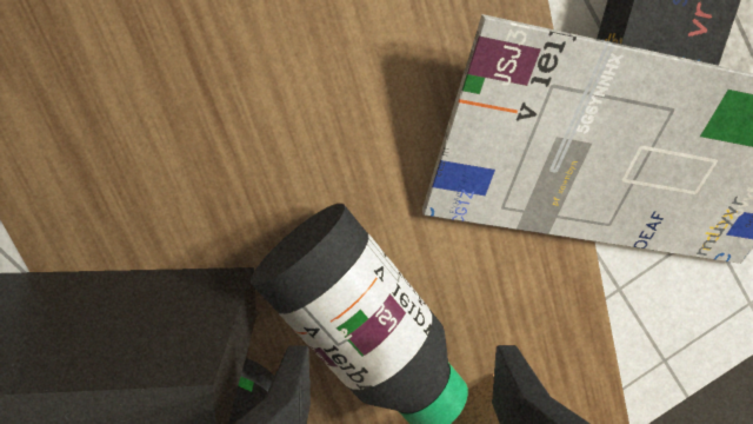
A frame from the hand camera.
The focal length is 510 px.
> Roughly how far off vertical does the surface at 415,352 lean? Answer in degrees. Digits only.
60
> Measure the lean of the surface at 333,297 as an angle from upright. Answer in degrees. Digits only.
84
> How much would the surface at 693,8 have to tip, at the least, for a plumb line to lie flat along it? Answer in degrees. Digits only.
90
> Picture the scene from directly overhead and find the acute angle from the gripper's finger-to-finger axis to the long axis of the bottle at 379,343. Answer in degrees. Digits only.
53
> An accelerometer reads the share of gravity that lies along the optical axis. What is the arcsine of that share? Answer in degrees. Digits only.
73
